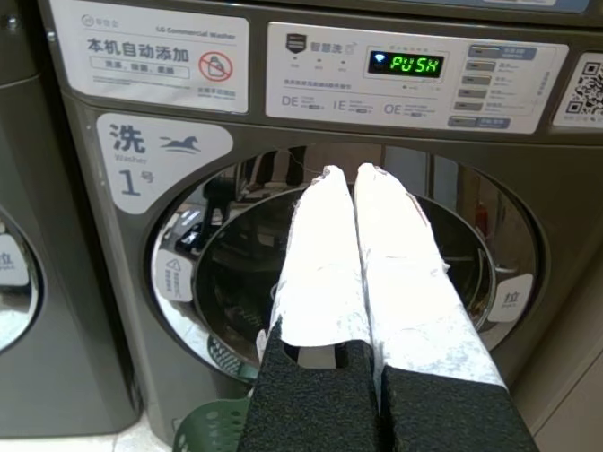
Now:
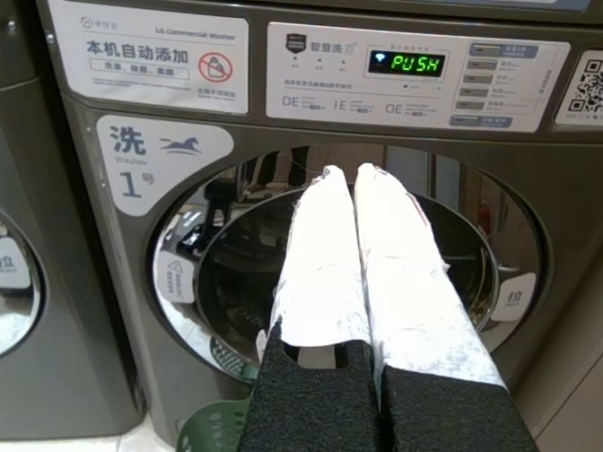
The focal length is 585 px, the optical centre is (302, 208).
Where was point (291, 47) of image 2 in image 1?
[291, 47]
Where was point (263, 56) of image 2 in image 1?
[263, 56]
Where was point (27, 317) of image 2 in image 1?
[24, 315]
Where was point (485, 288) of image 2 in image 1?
[481, 289]
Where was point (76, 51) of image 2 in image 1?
[77, 49]
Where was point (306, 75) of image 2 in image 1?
[305, 75]
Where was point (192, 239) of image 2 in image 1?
[191, 237]
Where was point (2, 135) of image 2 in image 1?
[2, 133]
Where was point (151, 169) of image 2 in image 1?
[150, 168]
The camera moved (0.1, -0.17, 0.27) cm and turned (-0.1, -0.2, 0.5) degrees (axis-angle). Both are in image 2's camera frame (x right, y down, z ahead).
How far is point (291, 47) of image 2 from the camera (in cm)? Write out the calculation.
Same point in image 1: (291, 47)
Lens distortion: small
Without the rotation = (291, 47) rotated by (0.1, 0.2, -0.5) degrees = (292, 46)
Parallax in x = 292 - 291 = 1 px, too small to triangulate
Depth by eye ≈ 53.8 cm
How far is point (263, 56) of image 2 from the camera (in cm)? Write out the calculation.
Same point in image 1: (263, 56)
Lens distortion: small
Without the rotation = (263, 56) rotated by (0.1, 0.2, -0.5) degrees = (264, 55)
Parallax in x = 264 - 263 = 1 px, too small to triangulate
Depth by eye ≈ 54.6 cm
